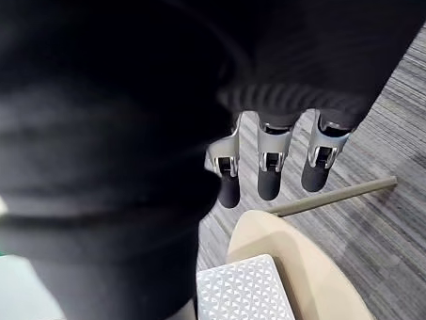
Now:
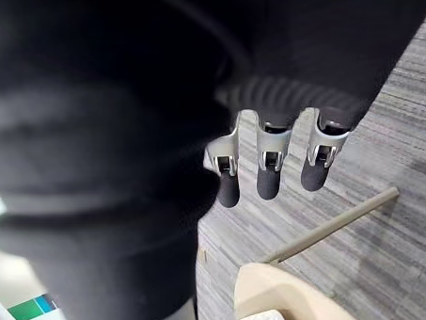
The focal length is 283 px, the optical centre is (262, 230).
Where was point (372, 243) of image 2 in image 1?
[362, 228]
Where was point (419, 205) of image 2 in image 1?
[411, 197]
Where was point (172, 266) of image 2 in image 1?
on the gripper
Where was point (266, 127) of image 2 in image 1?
on the gripper
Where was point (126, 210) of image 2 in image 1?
on the gripper
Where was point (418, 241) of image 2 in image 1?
[402, 231]
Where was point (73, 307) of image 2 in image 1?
on the gripper
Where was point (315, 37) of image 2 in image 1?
on the gripper
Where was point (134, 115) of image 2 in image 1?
on the gripper
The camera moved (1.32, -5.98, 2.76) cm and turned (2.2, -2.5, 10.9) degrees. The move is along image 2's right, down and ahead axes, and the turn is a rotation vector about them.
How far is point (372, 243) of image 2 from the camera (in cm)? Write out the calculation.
Match in image 1: (362, 228)
Lens distortion: small
Without the rotation = (362, 228) rotated by (-2.2, 2.5, -10.9) degrees = (375, 219)
Parallax in y = 219 - 243 = -24 px
Pixels from centre = 219 - 230 = -11 px
Depth = (focal length · move down - pixels from centre · move ahead) / parallax = (283 · (-5.98) - (-11) · 2.76) / (-24) = (-1692.34 - (-30.36)) / (-24) = -1661.98 / (-24) = 69.2 cm
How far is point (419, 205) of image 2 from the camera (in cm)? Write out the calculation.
Match in image 1: (411, 197)
Lens distortion: small
Without the rotation = (411, 197) rotated by (-2.2, 2.5, -10.9) degrees = (418, 178)
Parallax in y = 178 - 205 = -27 px
Pixels from centre = 178 - 230 = -52 px
Depth = (focal length · move down - pixels from centre · move ahead) / parallax = (283 · (-5.98) - (-52) · 2.76) / (-27) = (-1692.34 - (-143.52)) / (-27) = -1548.82 / (-27) = 57.4 cm
